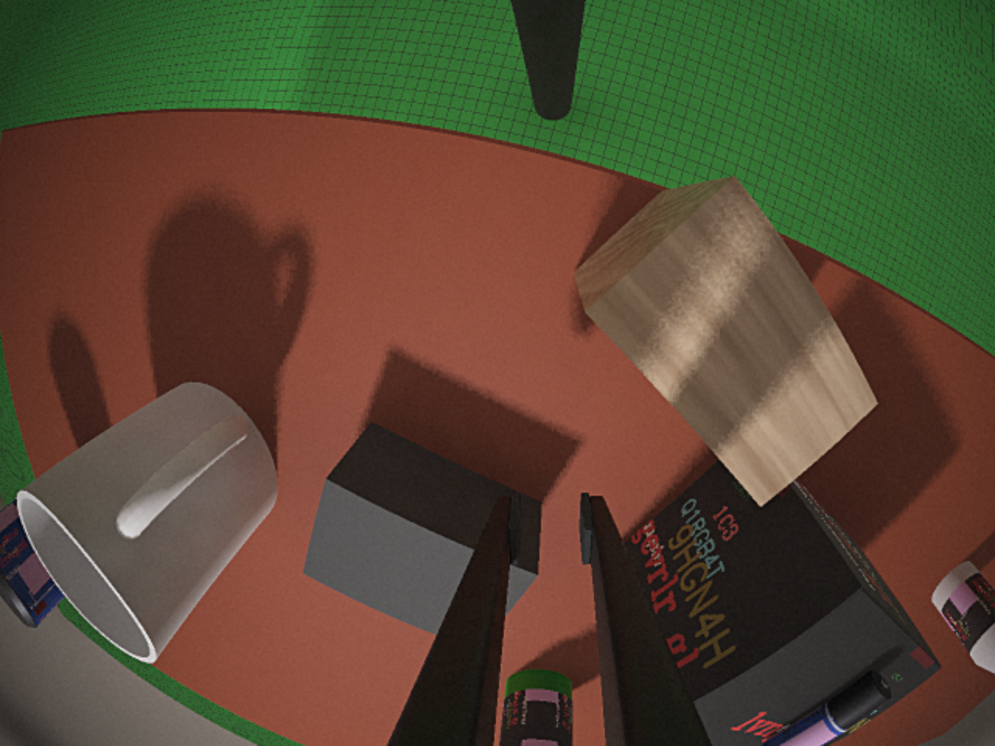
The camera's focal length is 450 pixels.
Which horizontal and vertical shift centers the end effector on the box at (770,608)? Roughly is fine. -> 6 cm right; 2 cm down
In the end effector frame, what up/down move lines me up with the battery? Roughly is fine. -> 6 cm down
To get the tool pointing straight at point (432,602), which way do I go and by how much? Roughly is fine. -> 4 cm left; 6 cm down
